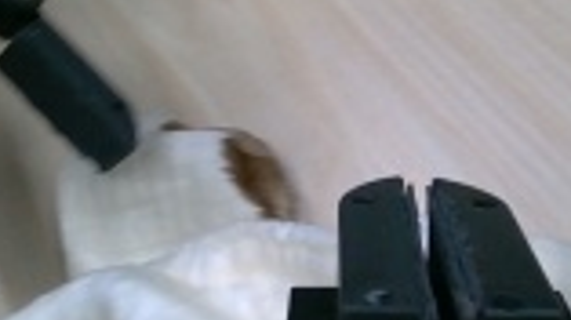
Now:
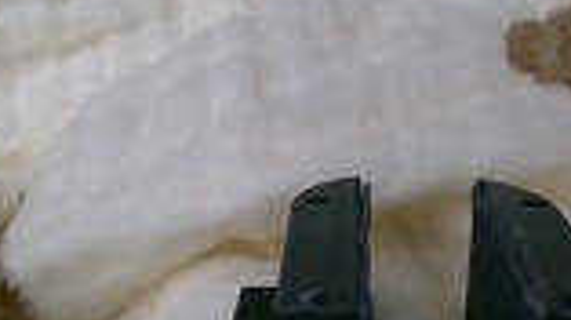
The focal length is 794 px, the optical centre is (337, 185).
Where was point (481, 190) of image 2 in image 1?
on the gripper
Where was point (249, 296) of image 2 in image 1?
on the gripper
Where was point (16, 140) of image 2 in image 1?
out of view
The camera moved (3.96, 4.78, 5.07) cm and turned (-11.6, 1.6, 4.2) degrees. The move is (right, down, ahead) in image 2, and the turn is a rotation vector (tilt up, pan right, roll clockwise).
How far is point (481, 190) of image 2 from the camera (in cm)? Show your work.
Match in image 1: it moves with the camera, so can't triangulate
Depth by eye ≈ 9.4 cm
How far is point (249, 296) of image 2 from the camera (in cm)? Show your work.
Match in image 1: it moves with the camera, so can't triangulate
Depth by eye ≈ 8.5 cm
